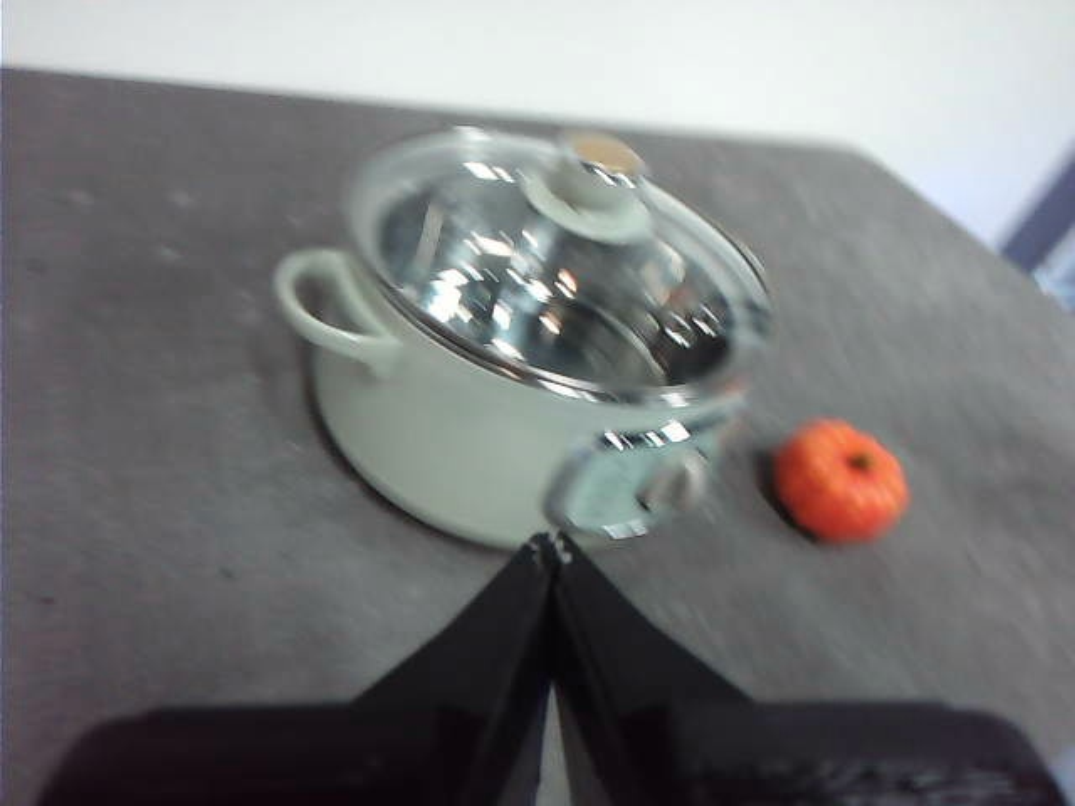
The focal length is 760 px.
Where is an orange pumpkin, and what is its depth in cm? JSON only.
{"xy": [842, 486], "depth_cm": 47.8}
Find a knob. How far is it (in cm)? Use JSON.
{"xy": [677, 482], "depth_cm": 37.5}
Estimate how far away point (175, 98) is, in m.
0.682
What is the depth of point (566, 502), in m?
0.367
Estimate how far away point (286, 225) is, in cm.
59.1
